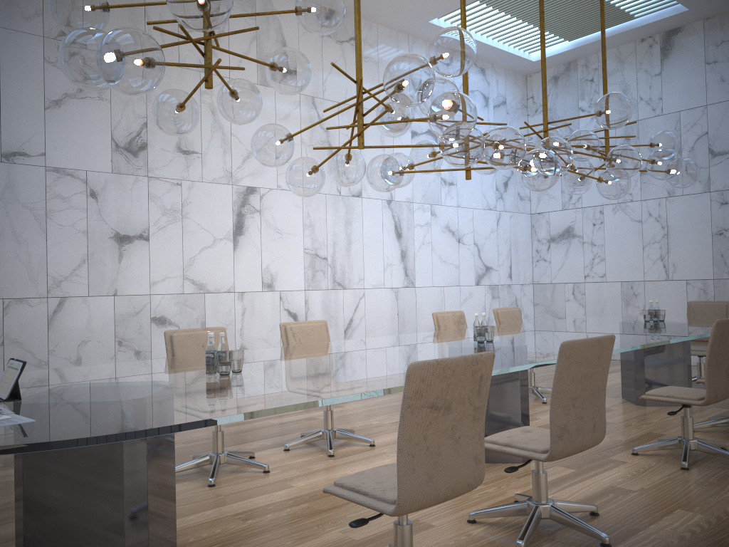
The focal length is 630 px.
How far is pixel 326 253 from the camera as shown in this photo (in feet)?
27.0

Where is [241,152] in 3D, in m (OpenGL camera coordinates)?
(-1.45, 1.43, -7.44)

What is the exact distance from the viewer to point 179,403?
2.44 m

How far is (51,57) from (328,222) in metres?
3.64

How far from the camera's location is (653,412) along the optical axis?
6.02 m

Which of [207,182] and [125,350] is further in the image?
[207,182]

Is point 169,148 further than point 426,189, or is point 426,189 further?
point 426,189

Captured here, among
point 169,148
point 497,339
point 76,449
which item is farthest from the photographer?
point 169,148

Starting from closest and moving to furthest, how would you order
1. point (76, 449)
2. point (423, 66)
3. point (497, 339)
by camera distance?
1. point (76, 449)
2. point (423, 66)
3. point (497, 339)

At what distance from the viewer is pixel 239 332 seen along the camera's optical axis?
7342 millimetres

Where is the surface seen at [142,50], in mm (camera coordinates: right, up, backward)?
(-925, 928, -2625)

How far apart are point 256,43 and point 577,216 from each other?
6.00m

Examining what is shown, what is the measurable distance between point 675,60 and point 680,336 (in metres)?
6.32

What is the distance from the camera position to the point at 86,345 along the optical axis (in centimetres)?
621

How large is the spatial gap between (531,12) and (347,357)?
7.01m

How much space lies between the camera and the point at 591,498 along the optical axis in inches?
145

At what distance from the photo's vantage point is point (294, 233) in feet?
25.9

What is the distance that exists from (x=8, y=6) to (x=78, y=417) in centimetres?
524

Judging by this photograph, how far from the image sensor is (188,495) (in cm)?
393

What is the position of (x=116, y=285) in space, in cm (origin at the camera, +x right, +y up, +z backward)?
(-253, -13, -643)

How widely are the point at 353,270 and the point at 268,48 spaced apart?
3002 mm

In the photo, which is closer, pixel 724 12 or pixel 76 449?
pixel 76 449

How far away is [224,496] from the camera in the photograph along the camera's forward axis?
3.90m
